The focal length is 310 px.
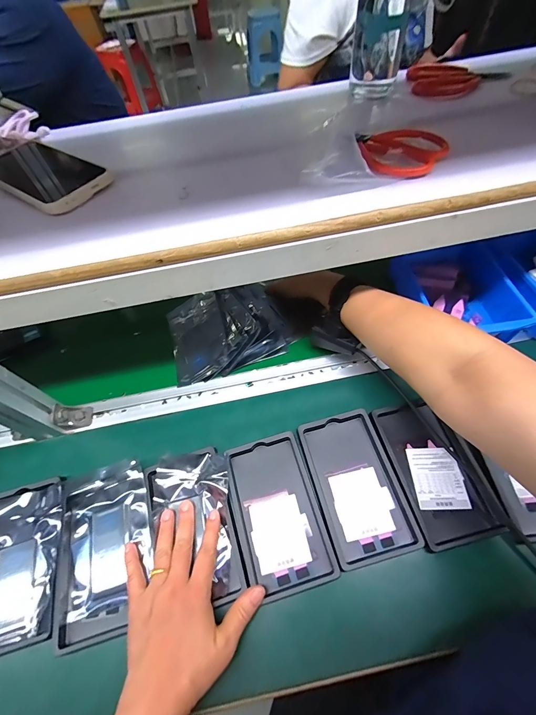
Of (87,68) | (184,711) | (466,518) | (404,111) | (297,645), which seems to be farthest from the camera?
(87,68)

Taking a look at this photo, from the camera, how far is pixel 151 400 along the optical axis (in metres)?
0.457

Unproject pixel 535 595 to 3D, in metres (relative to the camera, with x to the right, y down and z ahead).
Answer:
(0.265, 0.236, 0.310)

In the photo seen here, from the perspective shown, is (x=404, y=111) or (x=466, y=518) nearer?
(x=466, y=518)

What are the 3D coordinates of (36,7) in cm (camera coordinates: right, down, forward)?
(-47.4, -71.7, 64.4)

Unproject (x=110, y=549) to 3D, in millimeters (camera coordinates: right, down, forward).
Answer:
(-176, 214, 351)

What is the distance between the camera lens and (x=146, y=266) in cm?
27.9

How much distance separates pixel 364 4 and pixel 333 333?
0.374 meters

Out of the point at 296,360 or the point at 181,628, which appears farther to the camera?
the point at 296,360

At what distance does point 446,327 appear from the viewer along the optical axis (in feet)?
1.047

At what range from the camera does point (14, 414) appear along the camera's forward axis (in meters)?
0.363

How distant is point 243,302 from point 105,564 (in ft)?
1.235

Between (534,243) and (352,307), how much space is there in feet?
0.994

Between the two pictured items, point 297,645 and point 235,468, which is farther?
point 235,468

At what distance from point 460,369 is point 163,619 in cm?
35.8

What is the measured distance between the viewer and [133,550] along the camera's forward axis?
33.8 centimetres

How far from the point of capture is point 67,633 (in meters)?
0.314

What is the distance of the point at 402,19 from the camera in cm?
34.2

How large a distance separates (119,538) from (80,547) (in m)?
0.046

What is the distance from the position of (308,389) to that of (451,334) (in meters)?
0.198

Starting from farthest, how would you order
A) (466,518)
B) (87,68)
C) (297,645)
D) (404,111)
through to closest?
1. (87,68)
2. (404,111)
3. (466,518)
4. (297,645)

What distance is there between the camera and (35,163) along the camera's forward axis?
1.627 feet

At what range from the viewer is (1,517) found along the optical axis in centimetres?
37.6
